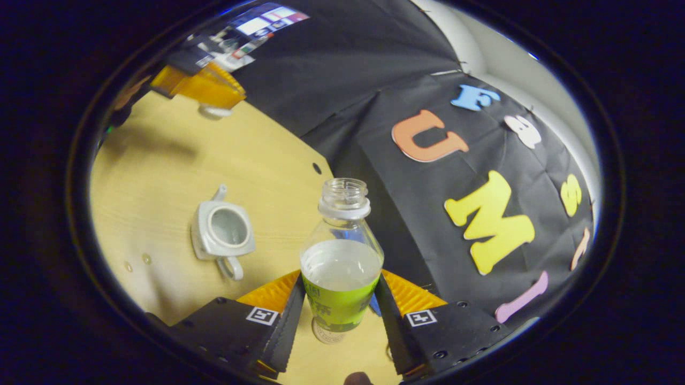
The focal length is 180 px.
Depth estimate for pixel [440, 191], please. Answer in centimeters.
57.8

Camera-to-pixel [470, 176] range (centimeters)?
54.3

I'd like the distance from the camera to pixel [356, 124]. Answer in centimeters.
90.3

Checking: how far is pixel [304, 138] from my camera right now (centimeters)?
98.5

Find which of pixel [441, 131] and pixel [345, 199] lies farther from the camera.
pixel [441, 131]

